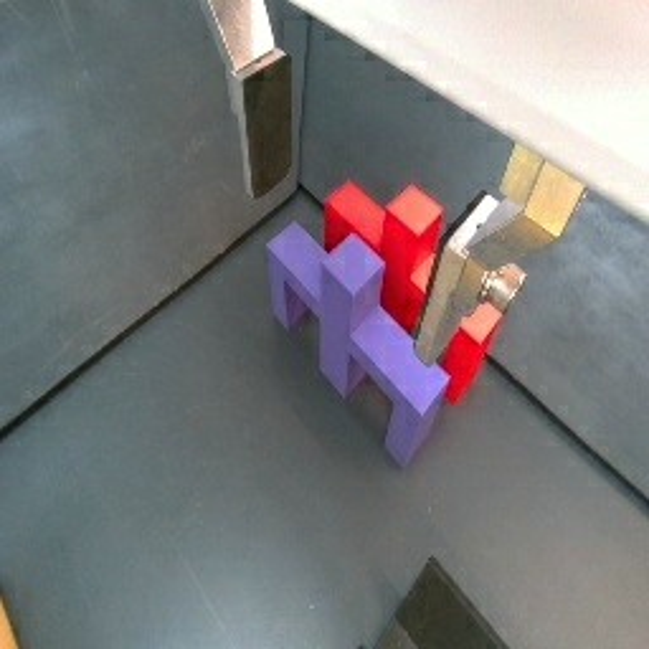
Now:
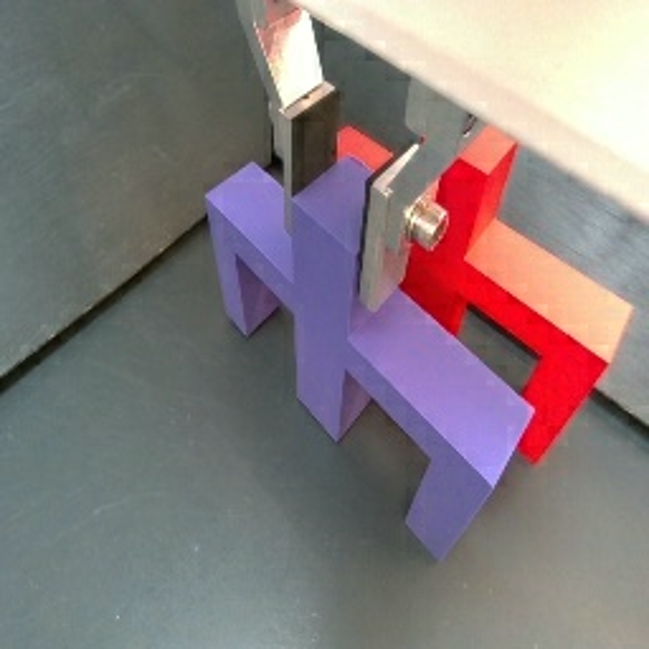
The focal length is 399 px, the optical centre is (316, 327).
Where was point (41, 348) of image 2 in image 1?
[150, 311]
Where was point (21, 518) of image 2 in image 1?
[146, 410]
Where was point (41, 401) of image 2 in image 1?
[150, 344]
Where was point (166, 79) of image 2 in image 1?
[229, 134]
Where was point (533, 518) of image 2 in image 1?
[447, 438]
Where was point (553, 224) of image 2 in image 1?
hidden
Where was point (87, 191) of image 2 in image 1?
[178, 211]
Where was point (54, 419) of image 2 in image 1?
[159, 356]
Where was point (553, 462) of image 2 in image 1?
[466, 408]
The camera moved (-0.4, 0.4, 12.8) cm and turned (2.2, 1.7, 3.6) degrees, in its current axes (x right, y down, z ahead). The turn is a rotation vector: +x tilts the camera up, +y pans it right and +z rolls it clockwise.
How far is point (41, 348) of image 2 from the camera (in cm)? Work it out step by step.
In image 1: (150, 311)
Lens distortion: small
Without the rotation = (150, 311) rotated by (-2.2, -1.7, -3.6) degrees = (136, 337)
Disparity in x = 136 - 41 = 95 px
Pixels from centre = 136 - 316 = -180 px
Depth = (focal length * move right - pixels from centre * move ahead) / disparity = (399 * (-0.4) - (-180) * 12.8) / 95 = (-159.6 - (-2304)) / 95 = 2144.4 / 95 = 22.6 cm
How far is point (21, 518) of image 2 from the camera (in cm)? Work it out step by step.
In image 1: (146, 410)
Lens distortion: small, but non-square pixels can throw off triangulation
Depth: about 18.6 cm
